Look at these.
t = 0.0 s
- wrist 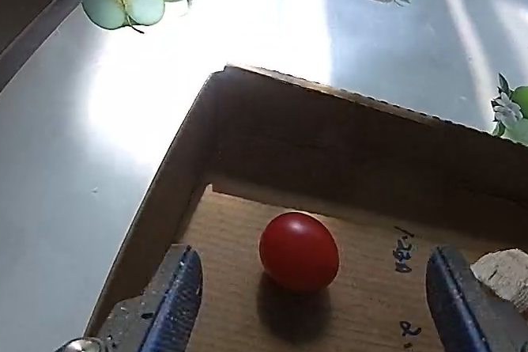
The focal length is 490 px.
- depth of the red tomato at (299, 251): 17.9 cm
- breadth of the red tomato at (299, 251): 3.4 cm
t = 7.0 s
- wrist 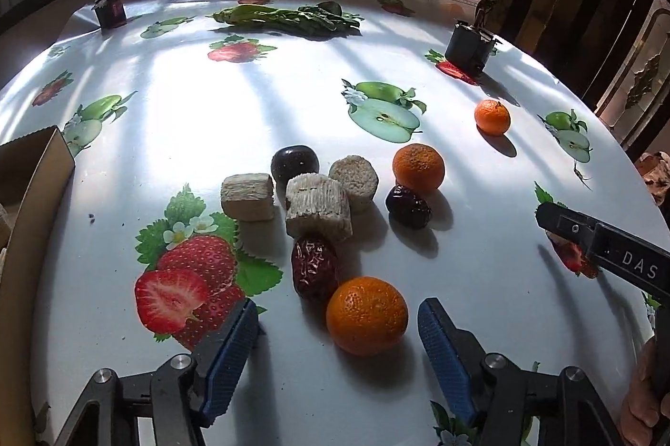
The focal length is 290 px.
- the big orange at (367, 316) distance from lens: 10.6 cm
